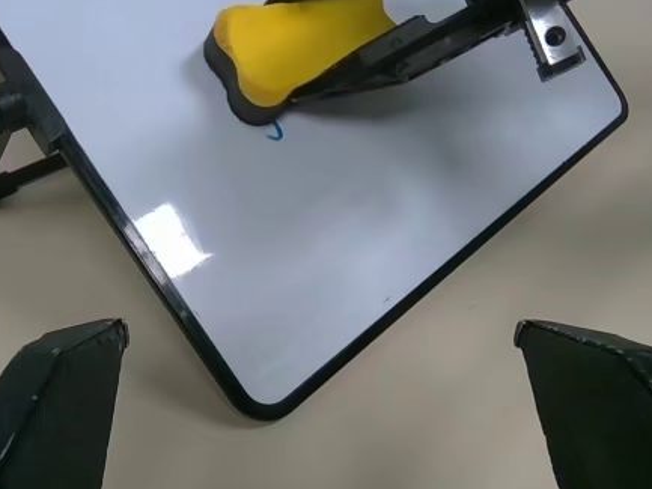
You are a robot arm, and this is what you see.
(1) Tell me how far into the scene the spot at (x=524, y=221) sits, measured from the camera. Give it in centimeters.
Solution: approximately 27.1 centimeters
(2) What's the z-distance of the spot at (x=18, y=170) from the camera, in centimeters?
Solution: approximately 23.6 centimeters
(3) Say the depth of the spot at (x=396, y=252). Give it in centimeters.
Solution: approximately 22.6 centimeters
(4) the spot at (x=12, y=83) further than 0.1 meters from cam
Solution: yes
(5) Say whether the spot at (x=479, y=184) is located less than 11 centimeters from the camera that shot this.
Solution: no
